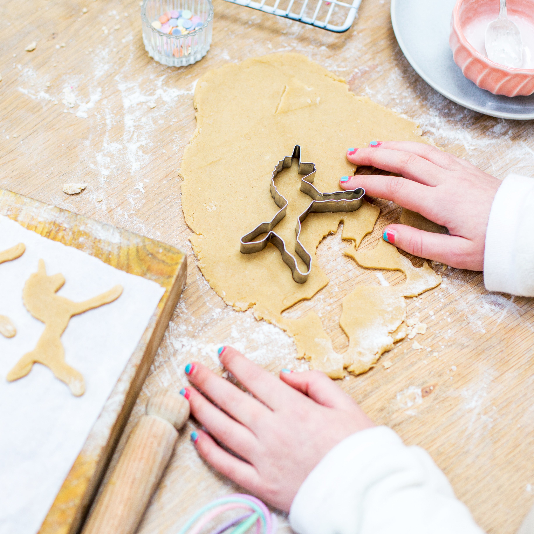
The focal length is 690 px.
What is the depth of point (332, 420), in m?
0.458
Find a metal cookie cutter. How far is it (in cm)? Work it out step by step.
Pixel: (314, 207)
Edge pixels: (251, 253), (315, 168)
Span in pixels = √((315 - 251)² + (253 - 168)²) = 106 px
Physical span ≈ 8.3 cm
Distance = focal length × physical span / span in pixels = 690 × 8.3 / 106 = 54.0 cm
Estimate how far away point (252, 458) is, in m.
0.455
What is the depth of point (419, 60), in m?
0.605
